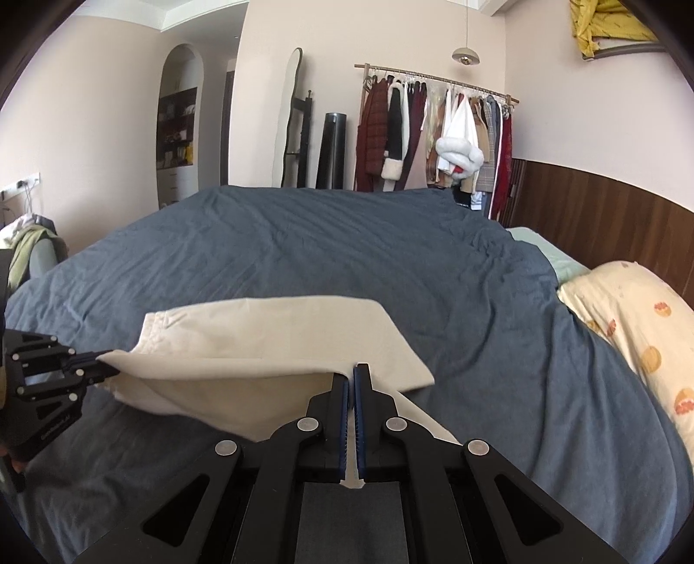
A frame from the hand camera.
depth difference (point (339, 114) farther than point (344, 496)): 1.30 meters
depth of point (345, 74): 1.38 meters
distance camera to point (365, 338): 0.40 meters
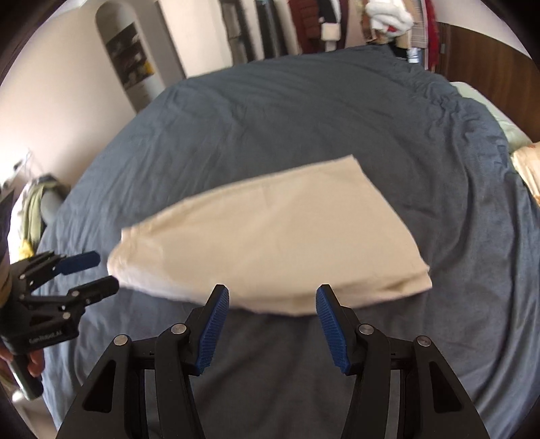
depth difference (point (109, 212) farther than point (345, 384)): 0.23 meters
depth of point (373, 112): 0.42 meters
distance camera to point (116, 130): 1.79 meters
